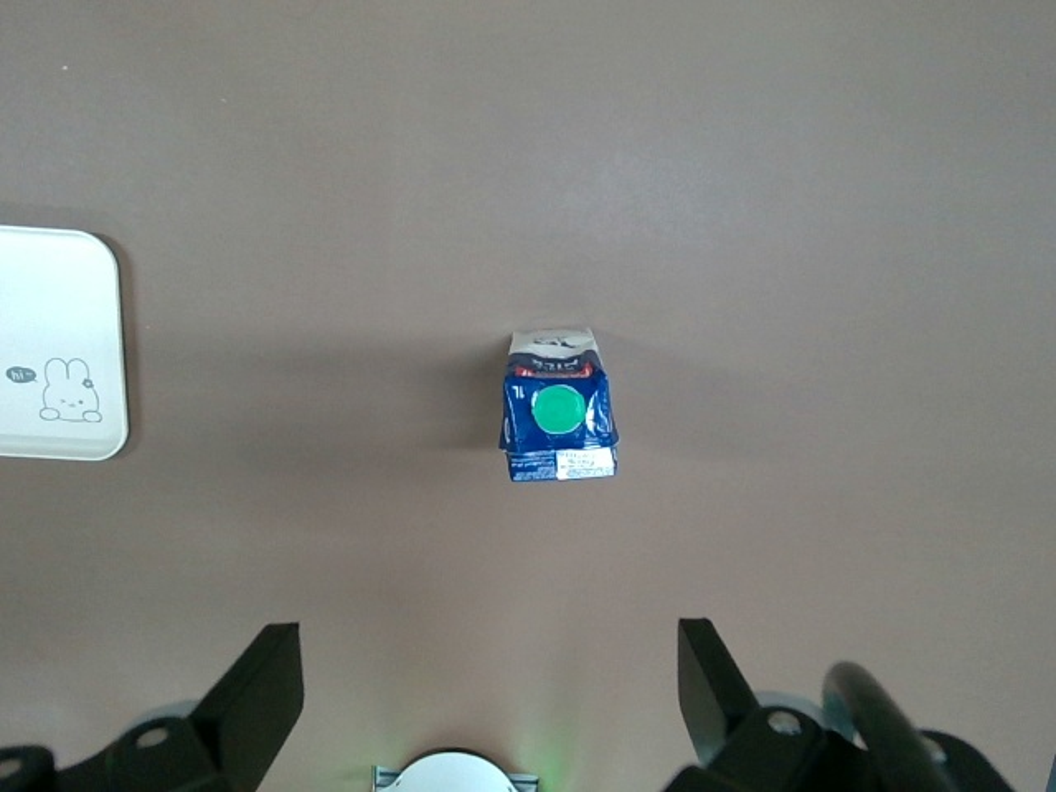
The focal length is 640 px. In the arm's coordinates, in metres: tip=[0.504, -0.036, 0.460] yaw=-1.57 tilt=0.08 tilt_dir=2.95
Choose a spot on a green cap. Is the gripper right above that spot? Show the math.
Green cap: pixel (558, 408)
Where the gripper would land: (517, 409)
Offset right in the picture: about 0.027 m
Offset up in the picture: about 0.002 m
Picture right, in the arm's axes = (cos(yaw), sin(yaw)) = (cos(-1.57), sin(-1.57)) = (0.001, -1.000)
Picture up, in the arm's axes = (-sin(yaw), cos(yaw)) = (1.000, 0.001)
Move = offset right * picture right + offset up * picture up = 0.027 * (0.001, -1.000) + 0.002 * (1.000, 0.001) = (0.002, -0.027) m
Goal = tip + move = (0.504, -0.036) + (0.002, -0.027) = (0.506, -0.063) m
Length of the move = sqrt(0.002^2 + (-0.027)^2) = 0.027 m
Lined up (within 0.02 m)? 0.027 >= 0.02, so no
